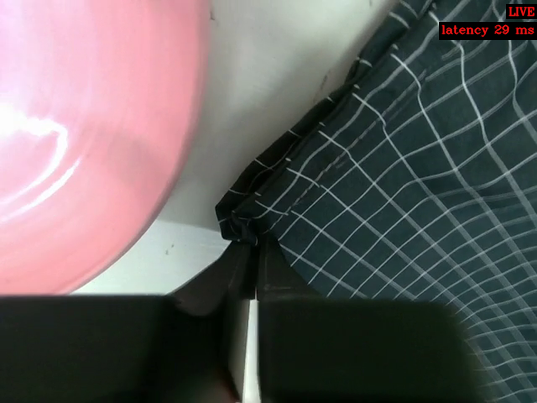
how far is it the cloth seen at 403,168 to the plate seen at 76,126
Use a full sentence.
distance from the cloth seen at 403,168 to the plate seen at 76,126 is roughly 12.9 centimeters
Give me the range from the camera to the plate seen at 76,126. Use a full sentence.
The distance between the camera and the plate seen at 76,126 comes out to 10.5 centimeters.
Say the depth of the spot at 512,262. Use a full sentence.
The spot at 512,262 lies at roughly 18.6 centimeters from the camera.
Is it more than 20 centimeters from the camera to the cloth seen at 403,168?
nope
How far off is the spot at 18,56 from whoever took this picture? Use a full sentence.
The depth of the spot at 18,56 is 9.1 centimeters.
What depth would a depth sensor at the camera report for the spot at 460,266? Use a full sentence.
The distance from the camera to the spot at 460,266 is 18.6 centimeters.
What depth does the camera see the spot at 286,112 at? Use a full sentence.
The spot at 286,112 appears at a camera distance of 12.4 centimeters.
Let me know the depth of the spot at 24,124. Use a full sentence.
Relative to the camera, the spot at 24,124 sits at a depth of 10.2 centimeters.
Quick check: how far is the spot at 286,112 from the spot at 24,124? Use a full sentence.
The spot at 286,112 and the spot at 24,124 sit about 8.7 centimeters from each other.
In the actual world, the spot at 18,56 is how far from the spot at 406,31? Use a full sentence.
The Euclidean distance from the spot at 18,56 to the spot at 406,31 measures 12.1 centimeters.
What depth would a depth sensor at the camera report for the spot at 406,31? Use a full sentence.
The camera depth at the spot at 406,31 is 11.3 centimeters.
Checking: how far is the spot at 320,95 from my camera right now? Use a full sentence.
The spot at 320,95 sits 12.4 centimeters from the camera.
